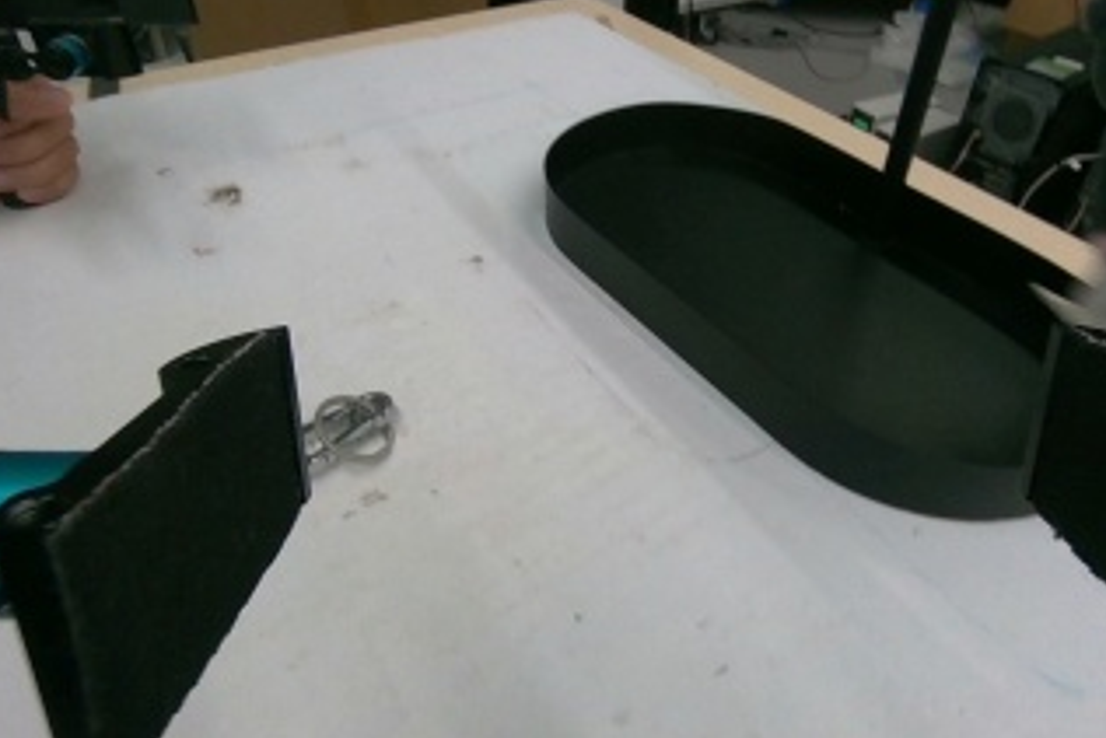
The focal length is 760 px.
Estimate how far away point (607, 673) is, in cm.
21.9
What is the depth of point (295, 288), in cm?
35.4
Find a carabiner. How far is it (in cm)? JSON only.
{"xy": [351, 428], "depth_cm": 27.8}
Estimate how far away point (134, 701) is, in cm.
6.2
